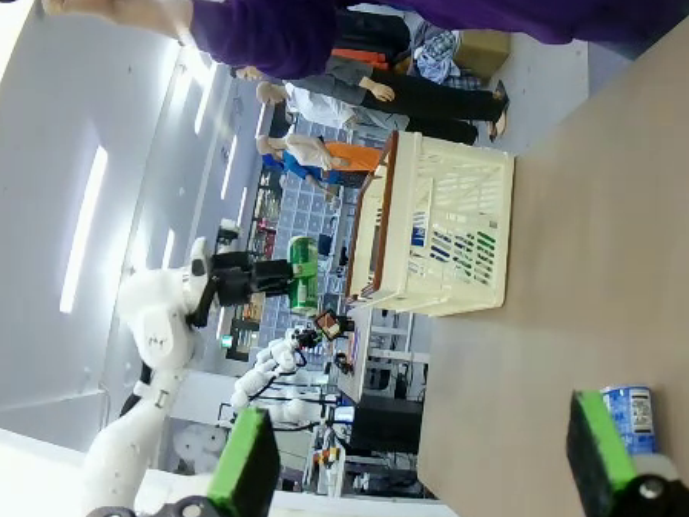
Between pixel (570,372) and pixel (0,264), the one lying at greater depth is pixel (0,264).
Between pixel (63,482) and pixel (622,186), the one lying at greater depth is pixel (63,482).
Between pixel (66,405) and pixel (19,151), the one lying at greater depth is pixel (66,405).
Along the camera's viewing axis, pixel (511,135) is 3.03 m out.
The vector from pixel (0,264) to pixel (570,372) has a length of 2.88 m.
